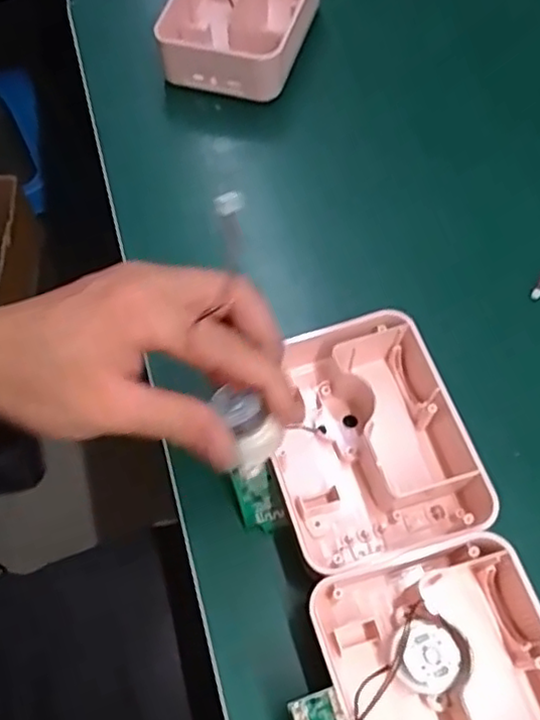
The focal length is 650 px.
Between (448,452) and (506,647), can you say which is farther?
(448,452)

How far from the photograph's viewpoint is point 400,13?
56.6 centimetres

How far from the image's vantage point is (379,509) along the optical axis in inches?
14.11

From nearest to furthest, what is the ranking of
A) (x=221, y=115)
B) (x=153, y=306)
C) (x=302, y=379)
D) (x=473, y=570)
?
(x=153, y=306) → (x=473, y=570) → (x=302, y=379) → (x=221, y=115)

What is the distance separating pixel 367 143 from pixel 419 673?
41.3cm

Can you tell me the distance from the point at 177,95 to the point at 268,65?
0.087m

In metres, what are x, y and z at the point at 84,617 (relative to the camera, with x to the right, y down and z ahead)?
(-0.120, 0.167, 0.407)

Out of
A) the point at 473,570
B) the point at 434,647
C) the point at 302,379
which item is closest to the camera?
the point at 434,647

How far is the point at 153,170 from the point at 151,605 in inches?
17.71

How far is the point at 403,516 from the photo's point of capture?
359 mm

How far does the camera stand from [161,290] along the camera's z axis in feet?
0.899

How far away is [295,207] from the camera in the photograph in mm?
584

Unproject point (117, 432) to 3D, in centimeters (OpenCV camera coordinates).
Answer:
(-6.5, 3.1, 27.3)

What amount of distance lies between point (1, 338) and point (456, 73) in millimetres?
451

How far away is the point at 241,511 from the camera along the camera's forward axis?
1.159 feet

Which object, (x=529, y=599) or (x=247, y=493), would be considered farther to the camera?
(x=247, y=493)

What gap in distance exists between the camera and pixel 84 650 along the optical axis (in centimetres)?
40.1

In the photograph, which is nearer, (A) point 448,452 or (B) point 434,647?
(B) point 434,647

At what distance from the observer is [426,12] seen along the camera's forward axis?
566mm

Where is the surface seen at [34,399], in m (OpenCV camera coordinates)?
(-0.099, 0.017, 0.265)

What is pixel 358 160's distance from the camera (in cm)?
55.9

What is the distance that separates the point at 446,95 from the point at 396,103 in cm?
4.0

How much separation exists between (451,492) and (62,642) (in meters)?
0.256
